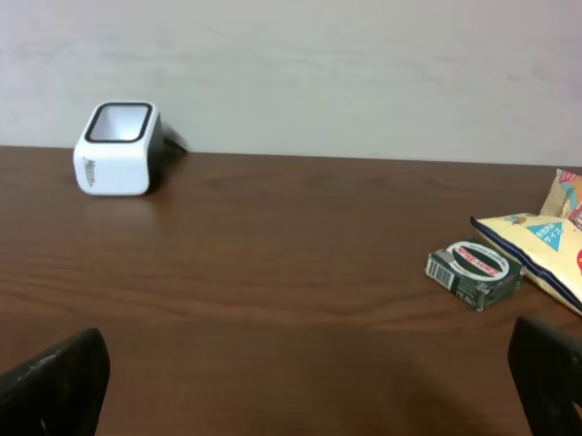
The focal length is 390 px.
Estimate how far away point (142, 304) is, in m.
0.337
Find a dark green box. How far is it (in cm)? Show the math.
Pixel: (480, 276)
Edges: (445, 250), (509, 295)
Size in the image = √((509 − 445)² + (295 − 250)²) = 78 px
Actual size ≈ 6.7 cm
Distance = focal length × actual size ÷ size in the image = 390 × 6.7 ÷ 78 = 33.5 cm
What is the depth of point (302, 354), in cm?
29.5
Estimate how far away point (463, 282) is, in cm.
34.5
